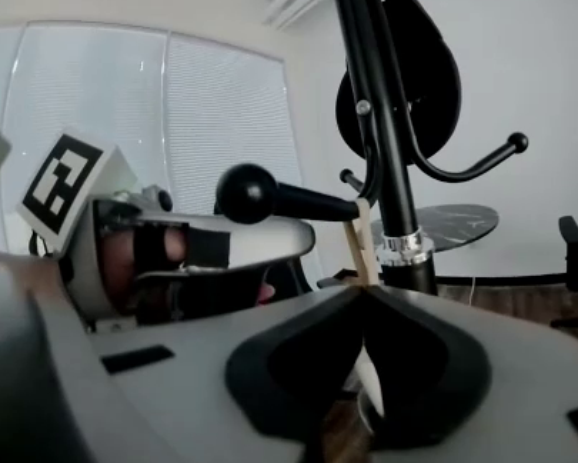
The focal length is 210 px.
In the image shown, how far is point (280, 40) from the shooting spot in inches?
67.01

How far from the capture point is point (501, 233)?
0.97m

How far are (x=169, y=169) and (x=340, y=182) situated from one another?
139.0cm

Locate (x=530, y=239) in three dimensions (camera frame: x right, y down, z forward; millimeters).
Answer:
(1456, 155, 827)

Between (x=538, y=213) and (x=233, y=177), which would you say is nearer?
(x=233, y=177)

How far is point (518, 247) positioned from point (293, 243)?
1626 millimetres

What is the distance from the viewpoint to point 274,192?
9.7 centimetres

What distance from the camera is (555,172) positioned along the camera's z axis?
587 millimetres

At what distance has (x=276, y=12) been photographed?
4.770 feet

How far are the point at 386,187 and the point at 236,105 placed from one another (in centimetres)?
180.4

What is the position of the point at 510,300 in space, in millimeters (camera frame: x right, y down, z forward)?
(1408, 585, 981)

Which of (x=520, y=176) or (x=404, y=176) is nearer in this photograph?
(x=404, y=176)

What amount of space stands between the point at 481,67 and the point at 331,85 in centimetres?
133.9

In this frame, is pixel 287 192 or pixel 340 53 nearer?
pixel 287 192

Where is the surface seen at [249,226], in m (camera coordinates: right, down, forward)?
(-0.023, -0.003, 0.132)

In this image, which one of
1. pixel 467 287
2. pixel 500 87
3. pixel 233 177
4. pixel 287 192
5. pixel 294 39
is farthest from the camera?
pixel 294 39

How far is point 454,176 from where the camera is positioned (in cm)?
14.3

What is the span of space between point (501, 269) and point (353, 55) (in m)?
1.69

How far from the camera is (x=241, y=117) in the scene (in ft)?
5.35

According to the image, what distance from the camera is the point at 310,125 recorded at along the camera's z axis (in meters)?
1.99

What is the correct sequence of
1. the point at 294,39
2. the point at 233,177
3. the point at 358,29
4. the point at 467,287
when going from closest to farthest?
the point at 233,177 < the point at 358,29 < the point at 467,287 < the point at 294,39

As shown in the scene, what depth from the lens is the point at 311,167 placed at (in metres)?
2.02

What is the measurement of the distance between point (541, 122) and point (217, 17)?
8.566 ft
